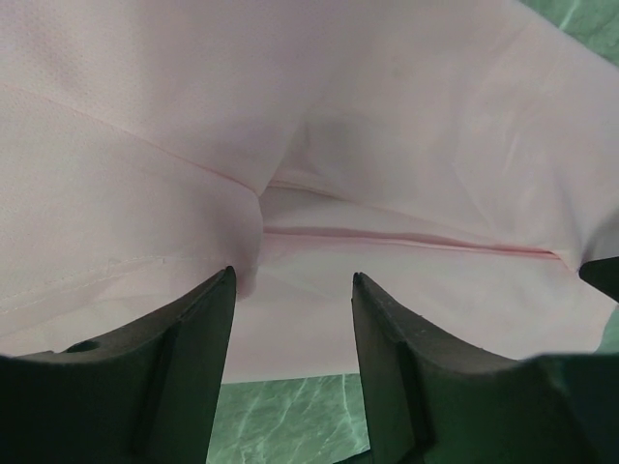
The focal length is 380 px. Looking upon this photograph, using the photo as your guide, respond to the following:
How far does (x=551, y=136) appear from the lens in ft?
0.74

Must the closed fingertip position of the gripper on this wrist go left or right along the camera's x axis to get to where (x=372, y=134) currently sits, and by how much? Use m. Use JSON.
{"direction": "right", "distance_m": 0.037}

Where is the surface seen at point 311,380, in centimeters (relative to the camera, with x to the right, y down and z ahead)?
(0.3, 10.0, 25.9)

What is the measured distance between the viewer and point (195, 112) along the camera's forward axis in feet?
0.49

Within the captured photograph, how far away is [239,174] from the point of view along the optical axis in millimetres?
168

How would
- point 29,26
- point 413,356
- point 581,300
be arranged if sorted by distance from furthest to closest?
point 581,300 > point 29,26 > point 413,356

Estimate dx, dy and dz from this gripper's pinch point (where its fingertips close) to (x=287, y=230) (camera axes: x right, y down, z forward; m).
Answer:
(-0.004, -0.020, 0.043)

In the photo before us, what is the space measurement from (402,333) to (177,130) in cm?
11.7

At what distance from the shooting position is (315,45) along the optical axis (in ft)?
0.50

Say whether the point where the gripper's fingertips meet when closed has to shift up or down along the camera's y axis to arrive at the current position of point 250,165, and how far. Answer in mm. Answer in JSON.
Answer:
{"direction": "up", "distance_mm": 48}

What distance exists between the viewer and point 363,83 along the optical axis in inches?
6.61

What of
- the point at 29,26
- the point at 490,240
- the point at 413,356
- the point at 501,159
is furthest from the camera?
the point at 490,240

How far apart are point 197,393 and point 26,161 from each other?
108mm

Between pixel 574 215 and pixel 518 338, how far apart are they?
0.12m

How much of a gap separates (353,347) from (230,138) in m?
0.17

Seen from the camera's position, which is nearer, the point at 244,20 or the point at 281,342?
the point at 244,20

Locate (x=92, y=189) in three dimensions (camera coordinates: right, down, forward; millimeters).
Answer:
(-86, -18, 149)

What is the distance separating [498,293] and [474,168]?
11.9 centimetres

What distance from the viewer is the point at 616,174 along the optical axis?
0.27 meters

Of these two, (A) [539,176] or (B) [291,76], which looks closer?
(B) [291,76]

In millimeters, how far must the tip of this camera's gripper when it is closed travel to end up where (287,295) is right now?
67

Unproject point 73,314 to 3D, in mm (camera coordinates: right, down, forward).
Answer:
(-109, 37, 174)

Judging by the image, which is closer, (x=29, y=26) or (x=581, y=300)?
(x=29, y=26)

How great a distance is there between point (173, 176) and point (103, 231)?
38mm

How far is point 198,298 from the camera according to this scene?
4.37 inches

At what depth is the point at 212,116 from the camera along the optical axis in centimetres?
15.3

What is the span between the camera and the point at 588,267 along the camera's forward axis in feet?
0.89
